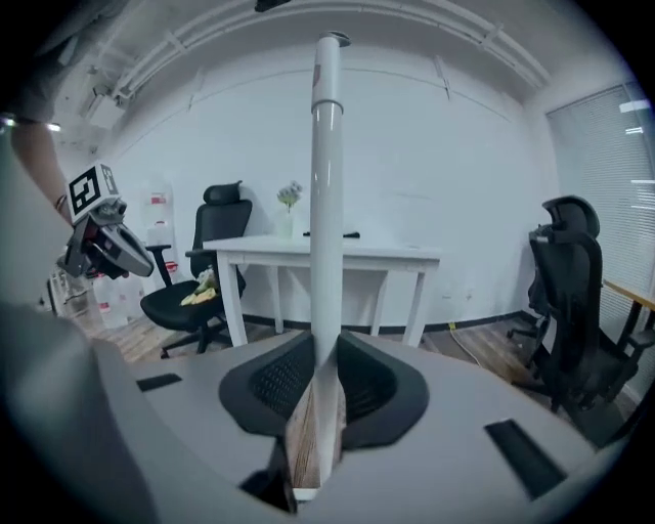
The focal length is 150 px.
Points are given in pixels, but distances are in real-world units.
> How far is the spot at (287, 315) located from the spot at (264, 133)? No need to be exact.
Close to 1399 millimetres.
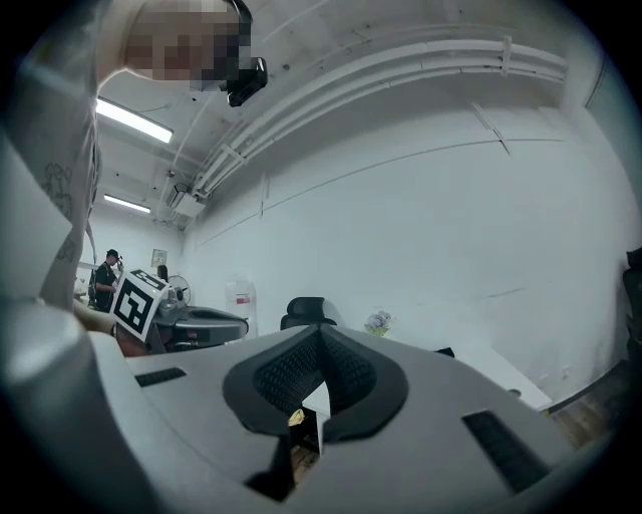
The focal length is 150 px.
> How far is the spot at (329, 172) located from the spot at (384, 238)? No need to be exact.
Close to 815 millimetres.
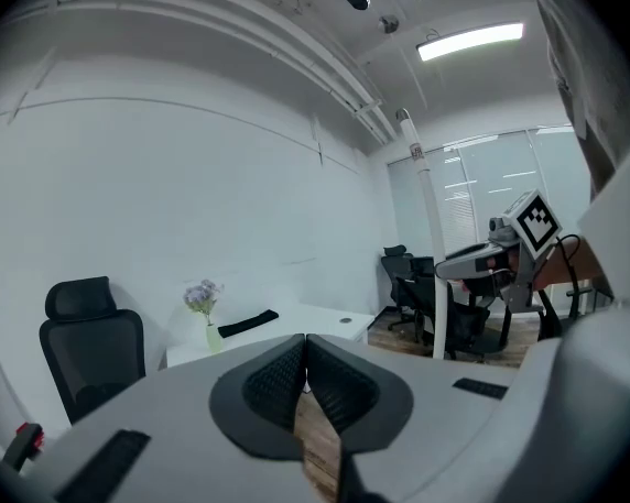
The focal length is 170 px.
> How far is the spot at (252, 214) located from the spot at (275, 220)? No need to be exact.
Close to 177 millimetres.
